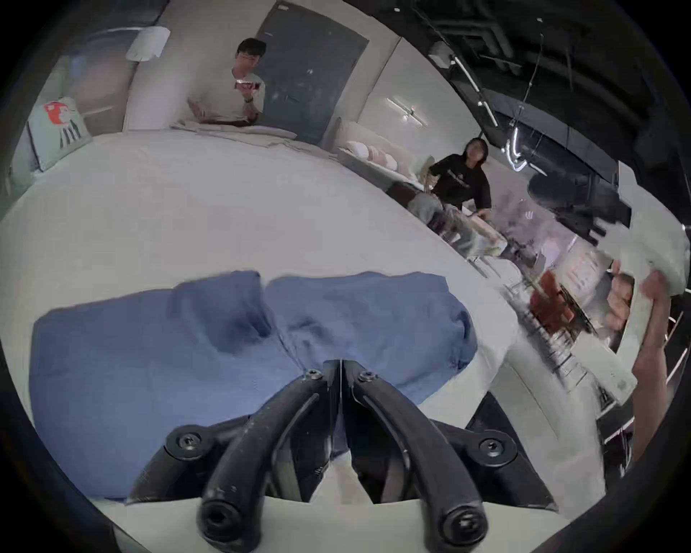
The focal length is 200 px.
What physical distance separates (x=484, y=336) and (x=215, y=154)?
2.653 feet

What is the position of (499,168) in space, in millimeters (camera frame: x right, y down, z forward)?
(4384, -3089, 4245)

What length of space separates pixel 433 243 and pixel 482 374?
0.404m

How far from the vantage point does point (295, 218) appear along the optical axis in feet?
1.065

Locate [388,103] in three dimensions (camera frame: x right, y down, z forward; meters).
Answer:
(0.702, -2.833, 2.538)

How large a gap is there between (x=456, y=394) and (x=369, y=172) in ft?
7.624

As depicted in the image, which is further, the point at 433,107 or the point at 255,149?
the point at 433,107

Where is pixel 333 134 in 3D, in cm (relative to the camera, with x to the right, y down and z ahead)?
(-17.8, -204.7, 250.2)

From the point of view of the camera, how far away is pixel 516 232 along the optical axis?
4.680 meters

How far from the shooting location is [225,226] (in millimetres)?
236

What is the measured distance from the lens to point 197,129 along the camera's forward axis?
641 millimetres

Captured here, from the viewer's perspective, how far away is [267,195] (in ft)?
1.163

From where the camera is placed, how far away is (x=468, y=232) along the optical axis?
5.001 feet

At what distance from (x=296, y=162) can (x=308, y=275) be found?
2.011 feet

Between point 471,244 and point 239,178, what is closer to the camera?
point 239,178

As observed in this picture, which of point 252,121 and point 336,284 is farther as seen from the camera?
point 252,121

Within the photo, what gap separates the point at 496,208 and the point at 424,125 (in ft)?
11.102

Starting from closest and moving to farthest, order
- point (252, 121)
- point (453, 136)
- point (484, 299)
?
point (484, 299) → point (252, 121) → point (453, 136)

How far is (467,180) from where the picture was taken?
4.903 ft

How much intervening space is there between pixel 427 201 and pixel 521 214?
547.4 cm

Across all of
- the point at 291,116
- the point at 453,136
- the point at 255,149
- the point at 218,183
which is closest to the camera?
the point at 218,183

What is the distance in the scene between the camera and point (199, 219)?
0.223 m

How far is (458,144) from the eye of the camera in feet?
12.568
